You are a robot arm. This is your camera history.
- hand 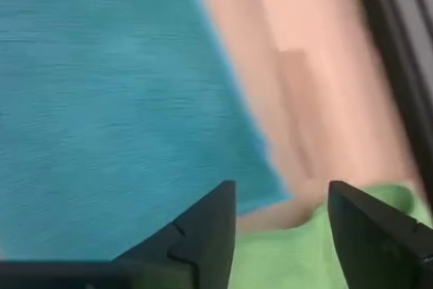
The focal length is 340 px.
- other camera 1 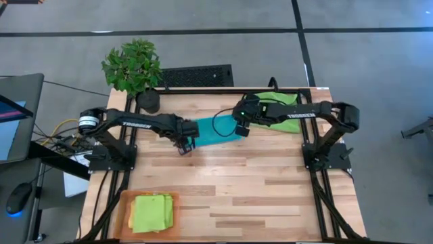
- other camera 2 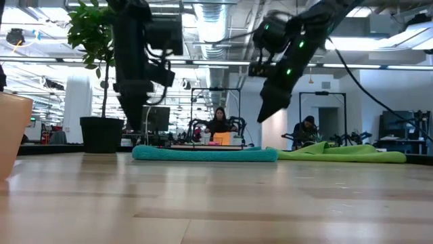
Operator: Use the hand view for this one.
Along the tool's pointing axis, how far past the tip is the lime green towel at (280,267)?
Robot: approx. 1.9 inches
